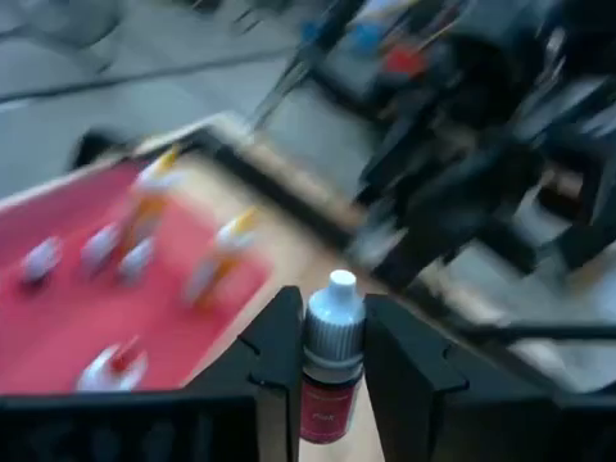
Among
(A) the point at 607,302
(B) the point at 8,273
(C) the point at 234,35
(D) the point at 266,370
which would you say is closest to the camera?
(D) the point at 266,370

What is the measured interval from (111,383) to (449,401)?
0.209 metres

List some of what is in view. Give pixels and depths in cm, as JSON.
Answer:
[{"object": "whitish cap", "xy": [336, 315], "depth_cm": 9.3}, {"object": "small food coloring bottle", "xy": [331, 372], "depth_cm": 9.7}]

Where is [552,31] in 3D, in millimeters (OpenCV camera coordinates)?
(168, -137, 288)

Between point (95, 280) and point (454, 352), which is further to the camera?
point (95, 280)

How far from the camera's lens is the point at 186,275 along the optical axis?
43.7cm

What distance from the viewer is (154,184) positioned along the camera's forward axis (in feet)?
1.232

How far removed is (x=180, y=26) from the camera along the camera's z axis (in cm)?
352.2

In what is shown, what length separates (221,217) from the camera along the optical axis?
54.3 centimetres

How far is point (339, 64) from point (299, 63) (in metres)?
0.104

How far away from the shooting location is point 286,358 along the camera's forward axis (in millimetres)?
69

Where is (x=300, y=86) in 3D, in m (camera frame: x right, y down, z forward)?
(-0.020, -0.388, 1.118)

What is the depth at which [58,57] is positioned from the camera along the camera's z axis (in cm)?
221.4

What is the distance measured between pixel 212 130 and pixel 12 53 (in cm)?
202.3

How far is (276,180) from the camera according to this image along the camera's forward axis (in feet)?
2.185

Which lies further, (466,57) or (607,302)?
(607,302)

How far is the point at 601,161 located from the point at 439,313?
0.409 meters

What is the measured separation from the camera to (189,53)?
3.215 m
